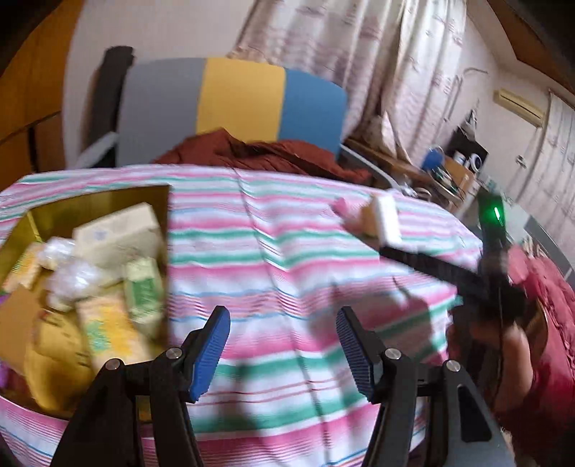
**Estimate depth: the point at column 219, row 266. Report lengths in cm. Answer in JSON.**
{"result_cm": 23.8}

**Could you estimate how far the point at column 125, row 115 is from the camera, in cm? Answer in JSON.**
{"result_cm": 63.6}

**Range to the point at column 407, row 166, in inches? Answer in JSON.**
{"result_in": 46.5}

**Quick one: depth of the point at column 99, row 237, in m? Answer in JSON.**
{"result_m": 0.160}

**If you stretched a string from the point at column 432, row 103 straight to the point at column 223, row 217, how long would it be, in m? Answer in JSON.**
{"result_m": 1.904}

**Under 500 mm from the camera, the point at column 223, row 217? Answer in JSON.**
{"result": true}

